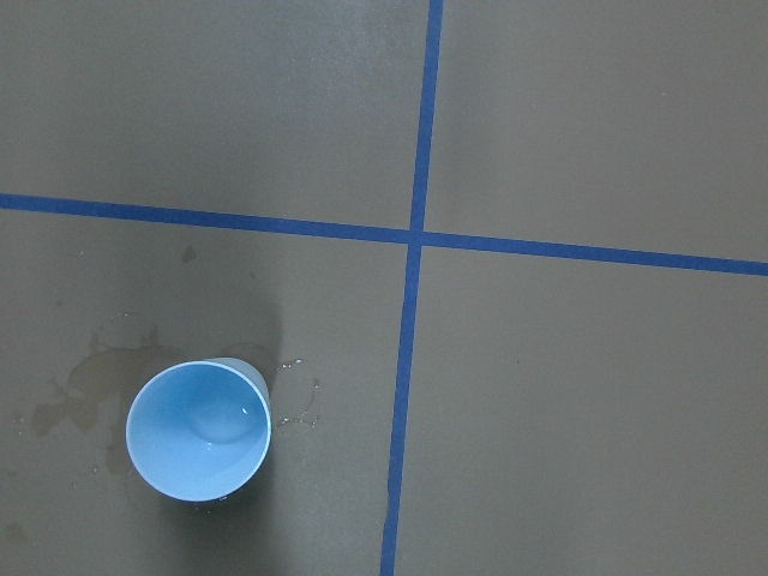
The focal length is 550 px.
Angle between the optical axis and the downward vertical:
6 degrees
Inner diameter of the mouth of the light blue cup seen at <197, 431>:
7.4 cm
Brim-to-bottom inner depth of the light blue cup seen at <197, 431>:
7.7 cm
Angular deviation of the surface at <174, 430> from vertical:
5 degrees
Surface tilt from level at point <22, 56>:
0 degrees
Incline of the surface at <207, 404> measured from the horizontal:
2 degrees
